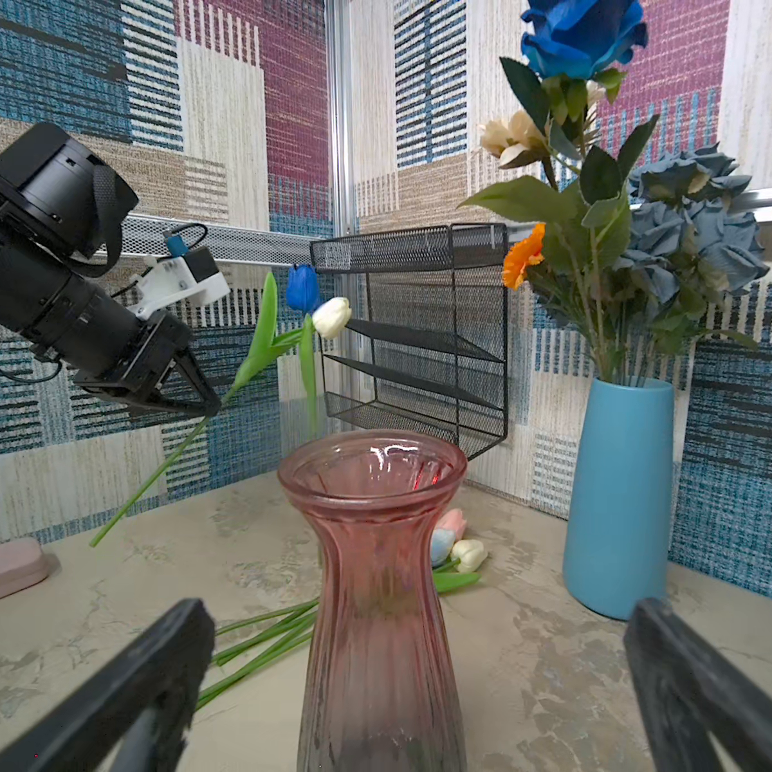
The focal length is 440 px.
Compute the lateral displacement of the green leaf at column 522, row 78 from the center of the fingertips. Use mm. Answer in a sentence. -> It's 66 millimetres right.
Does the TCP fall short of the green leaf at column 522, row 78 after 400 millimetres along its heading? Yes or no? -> No
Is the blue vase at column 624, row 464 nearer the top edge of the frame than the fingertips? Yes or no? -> Yes.
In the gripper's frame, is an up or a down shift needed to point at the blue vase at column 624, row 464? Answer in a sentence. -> Move the gripper down.
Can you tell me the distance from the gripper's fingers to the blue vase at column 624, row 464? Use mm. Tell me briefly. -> 362 millimetres in a straight line.
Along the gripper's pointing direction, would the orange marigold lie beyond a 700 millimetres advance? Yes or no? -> No
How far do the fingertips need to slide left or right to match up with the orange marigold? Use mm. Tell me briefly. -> Probably 116 millimetres right.
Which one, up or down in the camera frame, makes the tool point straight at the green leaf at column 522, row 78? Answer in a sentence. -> Camera frame says up.
